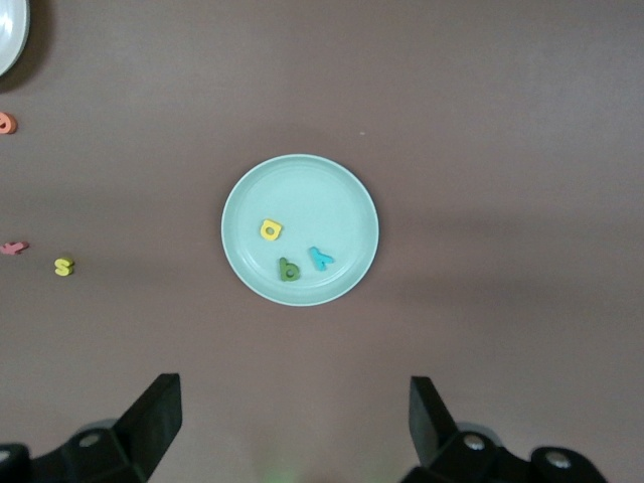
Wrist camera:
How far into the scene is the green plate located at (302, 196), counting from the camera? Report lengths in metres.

I'd estimate 0.499 m.

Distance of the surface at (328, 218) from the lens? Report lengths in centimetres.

Estimated at 50.7 cm.

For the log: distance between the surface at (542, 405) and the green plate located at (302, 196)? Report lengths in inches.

Roughly 18.8 in.

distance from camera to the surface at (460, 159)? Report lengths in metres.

The surface at (460, 159) sits about 0.486 m away.

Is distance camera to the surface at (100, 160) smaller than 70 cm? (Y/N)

Y

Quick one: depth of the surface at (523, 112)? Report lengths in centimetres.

I'd estimate 46.8 cm.

